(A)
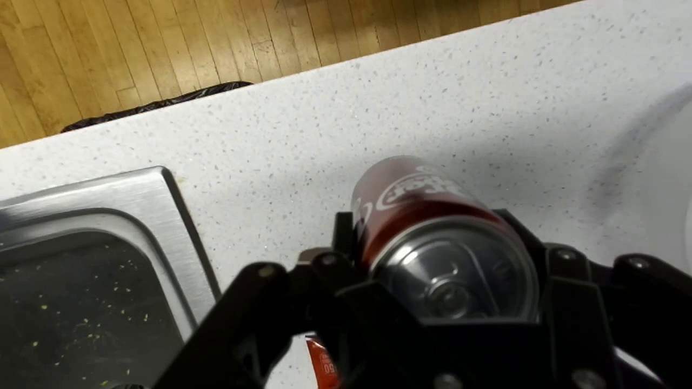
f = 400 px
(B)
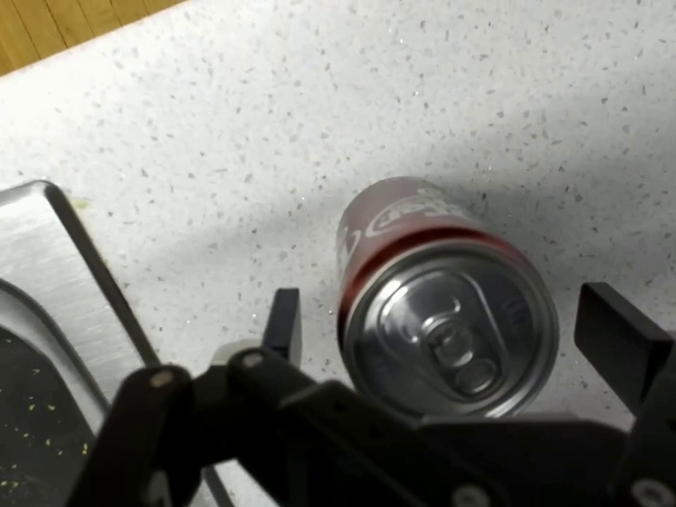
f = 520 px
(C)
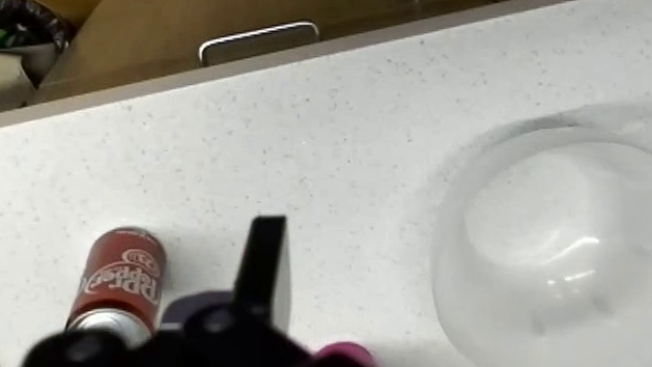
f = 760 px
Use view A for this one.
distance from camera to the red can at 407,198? That's 0.150m.
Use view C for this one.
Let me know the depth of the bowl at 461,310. Somewhere near 0.604m.
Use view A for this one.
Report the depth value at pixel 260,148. Somewhere near 0.310m.
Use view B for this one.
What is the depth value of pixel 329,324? Estimated at 0.233m.
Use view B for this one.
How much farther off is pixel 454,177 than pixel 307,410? About 0.126m further away.
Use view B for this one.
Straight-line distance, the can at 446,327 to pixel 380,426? Best guess: 0.054m.
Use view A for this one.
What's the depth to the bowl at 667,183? It's roughly 0.339m from the lens.
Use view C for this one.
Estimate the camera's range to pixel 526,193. 0.595m.
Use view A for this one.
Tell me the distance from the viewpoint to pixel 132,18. Close to 1.029m.
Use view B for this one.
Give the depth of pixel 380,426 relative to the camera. Looks like 0.088m.
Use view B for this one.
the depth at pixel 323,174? Roughly 0.215m from the viewpoint.
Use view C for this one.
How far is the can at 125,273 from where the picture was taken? I'd estimate 0.532m.
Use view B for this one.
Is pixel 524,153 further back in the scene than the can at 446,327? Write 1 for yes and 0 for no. 1
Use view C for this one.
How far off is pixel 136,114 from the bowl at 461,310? Just about 0.291m.
